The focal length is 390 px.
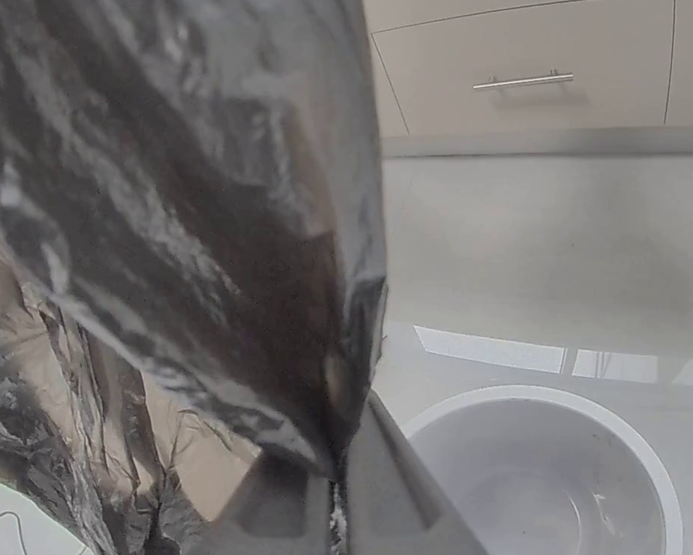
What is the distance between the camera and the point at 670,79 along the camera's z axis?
412 millimetres

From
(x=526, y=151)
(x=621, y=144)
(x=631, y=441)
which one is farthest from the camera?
(x=526, y=151)

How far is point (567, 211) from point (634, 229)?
118 millimetres

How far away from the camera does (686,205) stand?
0.52 meters

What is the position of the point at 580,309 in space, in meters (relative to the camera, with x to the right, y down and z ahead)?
(0.337, 0.058, 0.525)

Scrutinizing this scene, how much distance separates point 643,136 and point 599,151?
9.3 cm

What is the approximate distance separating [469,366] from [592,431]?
291 millimetres

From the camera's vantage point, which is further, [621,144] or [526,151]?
[526,151]

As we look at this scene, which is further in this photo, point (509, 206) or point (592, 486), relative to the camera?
point (509, 206)

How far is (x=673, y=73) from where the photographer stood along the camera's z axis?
403 millimetres

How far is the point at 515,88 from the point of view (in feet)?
1.75

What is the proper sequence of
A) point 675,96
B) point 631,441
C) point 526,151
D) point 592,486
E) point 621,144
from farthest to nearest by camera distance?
point 526,151 → point 621,144 → point 675,96 → point 592,486 → point 631,441

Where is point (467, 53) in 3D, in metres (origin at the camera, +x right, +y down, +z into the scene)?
(0.191, -0.331, 0.512)

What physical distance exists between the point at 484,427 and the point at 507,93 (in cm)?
49.3

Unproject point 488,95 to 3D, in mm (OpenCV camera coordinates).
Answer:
(238, -287, 567)

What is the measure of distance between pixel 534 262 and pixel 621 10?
0.39 meters

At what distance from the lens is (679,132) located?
1.649ft

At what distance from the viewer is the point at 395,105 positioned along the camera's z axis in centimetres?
65.6

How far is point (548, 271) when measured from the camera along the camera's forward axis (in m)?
0.58

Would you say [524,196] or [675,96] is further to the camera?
[524,196]

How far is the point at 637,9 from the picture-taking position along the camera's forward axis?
13.84 inches

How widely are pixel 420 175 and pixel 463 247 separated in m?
0.22

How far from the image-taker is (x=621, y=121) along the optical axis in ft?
1.67
